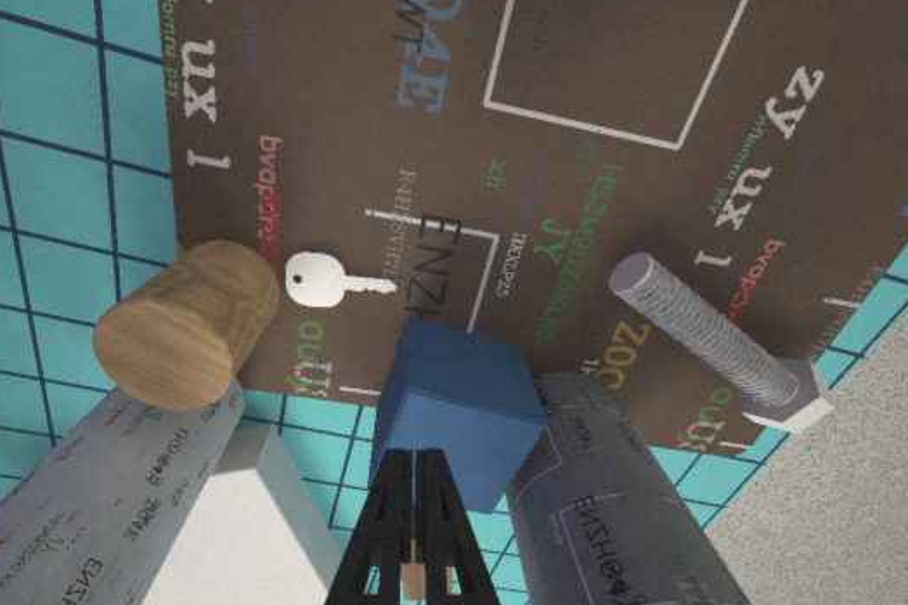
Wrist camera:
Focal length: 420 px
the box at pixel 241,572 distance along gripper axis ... 67 mm.
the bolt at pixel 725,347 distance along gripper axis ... 72 mm.
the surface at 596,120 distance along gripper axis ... 94 mm.
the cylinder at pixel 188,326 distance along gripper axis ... 37 mm.
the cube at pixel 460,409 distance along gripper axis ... 40 mm.
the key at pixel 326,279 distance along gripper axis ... 91 mm.
